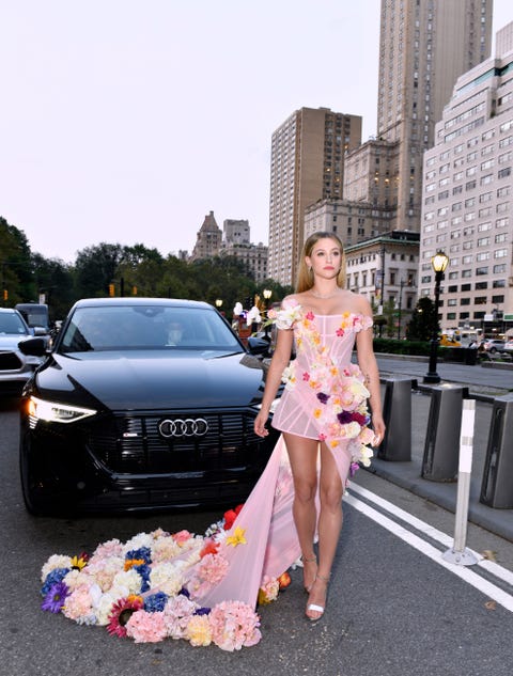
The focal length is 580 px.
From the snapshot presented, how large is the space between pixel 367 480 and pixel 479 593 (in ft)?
8.27

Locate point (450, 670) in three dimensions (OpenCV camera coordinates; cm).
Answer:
(84, 143, 248)

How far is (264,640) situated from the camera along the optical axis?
8.82 ft

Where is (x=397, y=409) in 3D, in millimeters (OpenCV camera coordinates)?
(1540, 785, 6320)

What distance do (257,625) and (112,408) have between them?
1.49m

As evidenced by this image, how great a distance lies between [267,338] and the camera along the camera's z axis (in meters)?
6.59

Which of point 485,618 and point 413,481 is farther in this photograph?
point 413,481

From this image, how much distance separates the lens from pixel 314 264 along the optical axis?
9.86 ft

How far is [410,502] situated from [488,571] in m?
1.47

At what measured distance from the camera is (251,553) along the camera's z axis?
9.52ft

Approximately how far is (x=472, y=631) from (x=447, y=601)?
0.31 meters

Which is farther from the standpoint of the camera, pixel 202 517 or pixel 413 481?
pixel 413 481

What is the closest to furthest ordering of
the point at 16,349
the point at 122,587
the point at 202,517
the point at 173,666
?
1. the point at 173,666
2. the point at 122,587
3. the point at 202,517
4. the point at 16,349

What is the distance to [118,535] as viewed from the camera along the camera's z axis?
3988mm

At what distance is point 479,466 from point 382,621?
154 inches

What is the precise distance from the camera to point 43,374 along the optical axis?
167 inches

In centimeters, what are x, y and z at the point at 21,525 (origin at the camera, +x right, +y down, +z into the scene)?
(-167, 134, 411)

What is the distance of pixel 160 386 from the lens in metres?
3.73

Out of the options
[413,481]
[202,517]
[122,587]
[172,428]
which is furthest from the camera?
[413,481]

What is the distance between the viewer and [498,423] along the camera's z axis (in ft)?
15.1

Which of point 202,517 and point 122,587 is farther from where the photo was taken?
point 202,517

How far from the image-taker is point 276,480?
300cm

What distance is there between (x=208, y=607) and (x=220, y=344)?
108 inches
